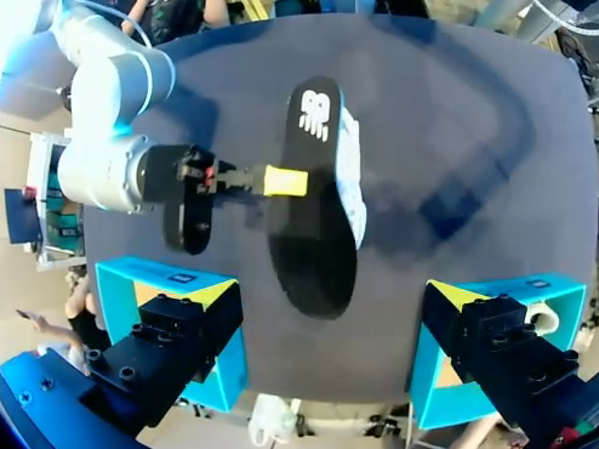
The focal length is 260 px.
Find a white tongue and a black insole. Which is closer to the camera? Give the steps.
White tongue: pixel (353, 193), depth ≈ 40.8 cm
Black insole: pixel (309, 233), depth ≈ 24.6 cm
Comparison: 24.6 < 40.8
Closer: black insole
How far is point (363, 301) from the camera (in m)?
0.495
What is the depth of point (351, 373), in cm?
48.3
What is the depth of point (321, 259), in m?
0.243
